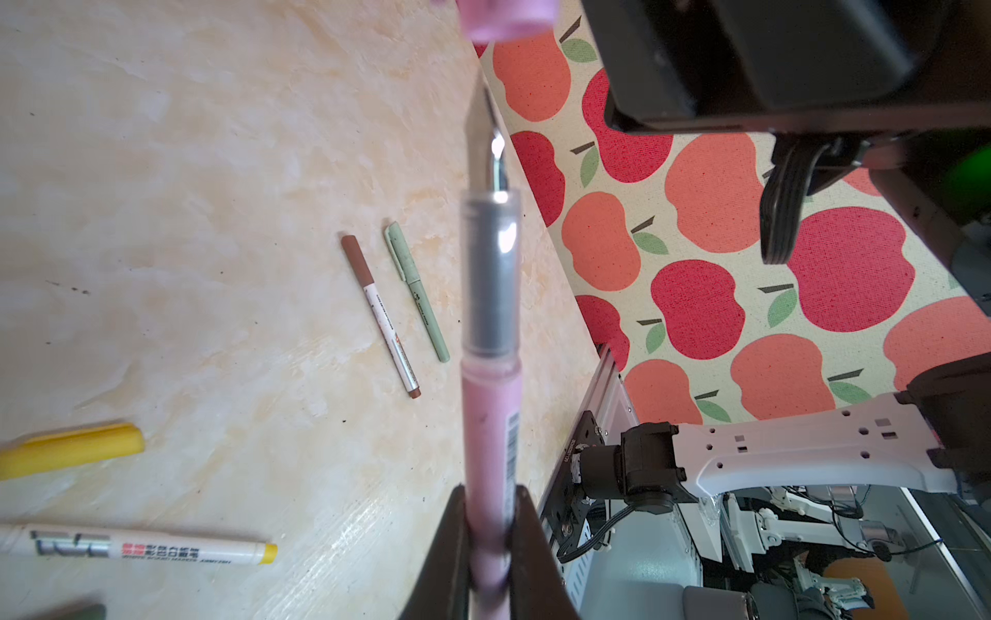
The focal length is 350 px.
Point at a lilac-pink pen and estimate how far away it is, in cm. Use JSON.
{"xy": [490, 207], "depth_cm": 5.4}
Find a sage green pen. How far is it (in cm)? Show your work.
Pixel: (394, 235)
Endpoints: (389, 226), (445, 361)
Apparent size = sqrt((445 - 389)^2 + (361 - 226)^2) = 146 px
Real size: about 13.5 cm
Depth = focal length * real size / apparent size = 350 * 13.5 / 146 = 32.4 cm
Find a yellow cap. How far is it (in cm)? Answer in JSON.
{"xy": [125, 444], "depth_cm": 16.1}
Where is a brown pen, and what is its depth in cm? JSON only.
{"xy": [349, 242], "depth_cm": 29.3}
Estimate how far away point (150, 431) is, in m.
0.176
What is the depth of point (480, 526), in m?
0.076
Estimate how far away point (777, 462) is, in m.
0.333
